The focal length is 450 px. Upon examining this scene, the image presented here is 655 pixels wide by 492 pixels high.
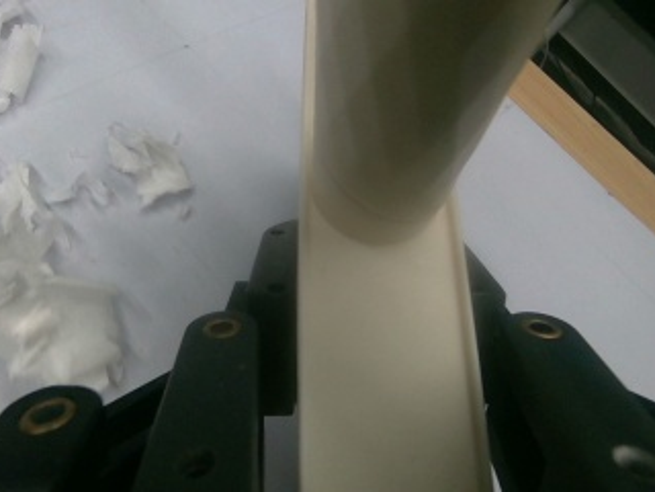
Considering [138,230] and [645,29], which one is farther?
[645,29]

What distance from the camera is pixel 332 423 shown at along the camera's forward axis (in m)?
0.068

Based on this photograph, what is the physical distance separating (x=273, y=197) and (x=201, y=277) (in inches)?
1.78

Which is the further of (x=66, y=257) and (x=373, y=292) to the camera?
(x=66, y=257)

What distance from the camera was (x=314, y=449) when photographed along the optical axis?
6.6 centimetres

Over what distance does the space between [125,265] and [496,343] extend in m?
0.118

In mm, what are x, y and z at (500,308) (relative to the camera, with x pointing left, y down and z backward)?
(-31, 11, -81)

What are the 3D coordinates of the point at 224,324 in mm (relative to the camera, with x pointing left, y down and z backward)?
(17, 13, -75)

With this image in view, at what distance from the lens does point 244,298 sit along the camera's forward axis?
85mm

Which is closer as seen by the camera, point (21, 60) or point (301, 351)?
point (301, 351)

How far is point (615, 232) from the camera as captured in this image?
0.253 metres

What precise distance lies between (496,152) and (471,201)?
4.4 centimetres

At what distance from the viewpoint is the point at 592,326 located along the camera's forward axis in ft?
0.700

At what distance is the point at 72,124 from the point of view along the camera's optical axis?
161 millimetres

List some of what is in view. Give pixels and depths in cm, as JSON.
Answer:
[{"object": "cream hand brush", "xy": [389, 339], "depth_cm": 7.5}]

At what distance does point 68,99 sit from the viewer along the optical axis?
0.165m

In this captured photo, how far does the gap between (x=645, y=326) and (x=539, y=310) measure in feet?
0.228

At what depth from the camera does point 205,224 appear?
0.163 metres
